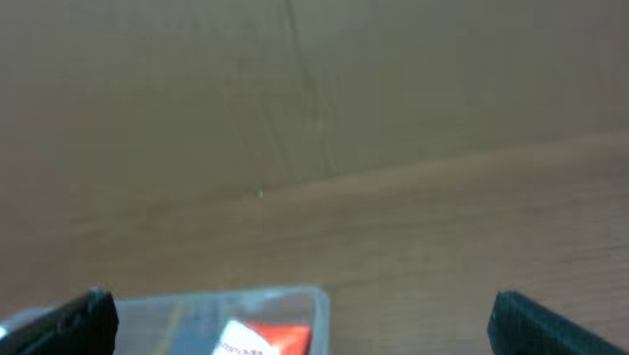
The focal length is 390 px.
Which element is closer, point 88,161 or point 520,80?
point 520,80

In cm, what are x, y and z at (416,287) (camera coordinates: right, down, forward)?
(10.5, 11.4, 41.4)

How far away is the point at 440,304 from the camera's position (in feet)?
1.27

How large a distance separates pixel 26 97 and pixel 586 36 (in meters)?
0.91

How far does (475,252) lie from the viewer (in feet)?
1.43

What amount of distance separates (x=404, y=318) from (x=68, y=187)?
69.6cm

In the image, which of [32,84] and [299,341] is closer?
[299,341]

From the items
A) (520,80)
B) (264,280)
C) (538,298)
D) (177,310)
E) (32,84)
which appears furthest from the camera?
(32,84)

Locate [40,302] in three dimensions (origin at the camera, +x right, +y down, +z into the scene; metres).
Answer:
(-0.413, 0.188, 0.573)

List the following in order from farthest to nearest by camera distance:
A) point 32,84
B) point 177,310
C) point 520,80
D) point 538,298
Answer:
point 32,84
point 520,80
point 538,298
point 177,310

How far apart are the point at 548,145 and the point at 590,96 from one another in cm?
9.1

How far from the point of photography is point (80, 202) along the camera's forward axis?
769mm

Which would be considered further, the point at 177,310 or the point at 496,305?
the point at 177,310

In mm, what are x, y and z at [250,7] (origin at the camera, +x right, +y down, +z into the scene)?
(-96, -254, 578)

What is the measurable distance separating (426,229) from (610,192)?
0.21 metres

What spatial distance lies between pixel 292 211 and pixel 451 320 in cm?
31.2

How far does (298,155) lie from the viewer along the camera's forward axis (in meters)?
0.67

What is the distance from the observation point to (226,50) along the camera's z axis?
1.999ft

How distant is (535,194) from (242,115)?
1.454 ft

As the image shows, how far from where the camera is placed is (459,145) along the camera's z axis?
63.6 centimetres

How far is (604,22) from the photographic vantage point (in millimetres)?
539

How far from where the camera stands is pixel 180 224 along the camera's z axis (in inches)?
26.83

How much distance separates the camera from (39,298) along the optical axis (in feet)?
1.92
